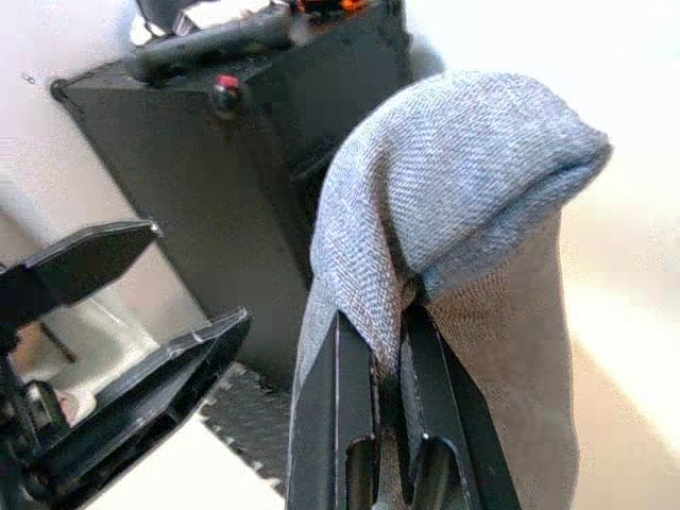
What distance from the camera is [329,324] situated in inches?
3.47

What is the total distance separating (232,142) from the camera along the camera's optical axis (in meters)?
0.44

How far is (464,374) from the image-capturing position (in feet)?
0.25

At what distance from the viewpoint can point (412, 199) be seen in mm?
84

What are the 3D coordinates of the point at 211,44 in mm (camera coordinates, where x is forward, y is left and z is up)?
(426, 129, 205)

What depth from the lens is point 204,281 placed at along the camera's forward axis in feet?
2.69

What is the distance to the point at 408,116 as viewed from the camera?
0.280 ft

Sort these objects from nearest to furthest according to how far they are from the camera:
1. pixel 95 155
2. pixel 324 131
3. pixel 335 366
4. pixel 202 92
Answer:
pixel 335 366, pixel 202 92, pixel 324 131, pixel 95 155

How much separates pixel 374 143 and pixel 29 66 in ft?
2.63

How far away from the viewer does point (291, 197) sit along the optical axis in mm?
498

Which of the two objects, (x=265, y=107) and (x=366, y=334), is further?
(x=265, y=107)

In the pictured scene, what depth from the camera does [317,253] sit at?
0.09 metres

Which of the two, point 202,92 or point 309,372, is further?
point 202,92

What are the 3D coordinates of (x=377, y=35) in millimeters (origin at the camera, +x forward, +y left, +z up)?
(555, -48, 278)

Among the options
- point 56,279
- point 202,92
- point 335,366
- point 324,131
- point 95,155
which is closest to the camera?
point 335,366

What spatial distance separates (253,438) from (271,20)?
0.74 m

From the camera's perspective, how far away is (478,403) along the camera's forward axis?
7.3 centimetres

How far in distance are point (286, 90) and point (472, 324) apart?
1.332ft

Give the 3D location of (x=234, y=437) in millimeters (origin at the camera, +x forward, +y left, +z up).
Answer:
(858, 215, -377)

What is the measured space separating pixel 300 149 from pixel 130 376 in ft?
1.26

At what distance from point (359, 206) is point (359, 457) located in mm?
44

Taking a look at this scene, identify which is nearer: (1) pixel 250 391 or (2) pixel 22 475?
(2) pixel 22 475

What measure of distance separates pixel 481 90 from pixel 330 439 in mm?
69
